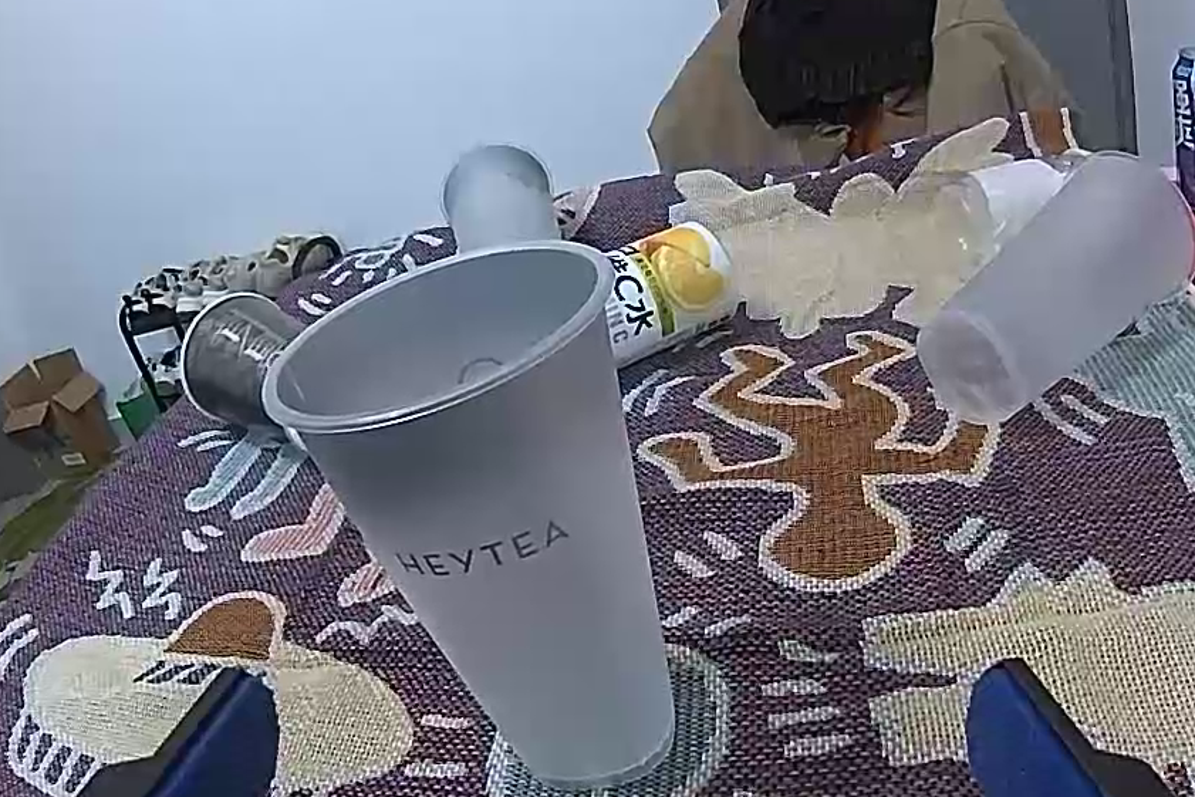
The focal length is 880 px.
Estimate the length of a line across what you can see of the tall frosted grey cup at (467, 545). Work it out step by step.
Actual span: about 12.9 cm
Opposite edges: (428, 268), (492, 721)
Apparent span = sqrt((492 - 428)^2 + (721 - 268)^2) = 457 px
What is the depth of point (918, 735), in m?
0.237
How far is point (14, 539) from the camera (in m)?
2.299
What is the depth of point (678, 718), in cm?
27.2
